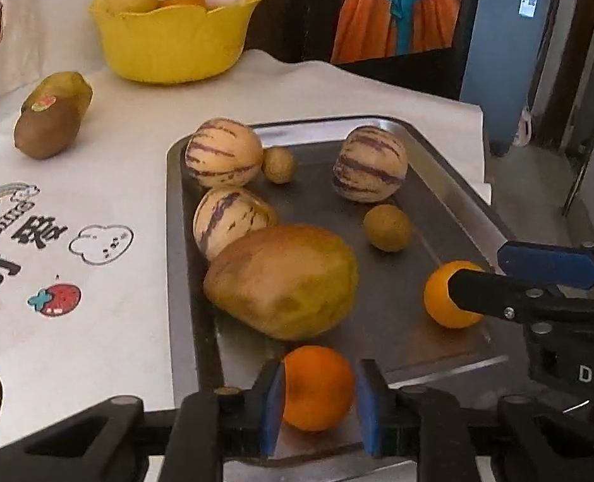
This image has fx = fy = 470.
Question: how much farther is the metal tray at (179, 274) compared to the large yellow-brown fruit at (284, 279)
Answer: 4.1 cm.

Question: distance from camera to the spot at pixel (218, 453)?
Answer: 7.6 cm.

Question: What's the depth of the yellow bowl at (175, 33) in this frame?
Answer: 43.7 cm.

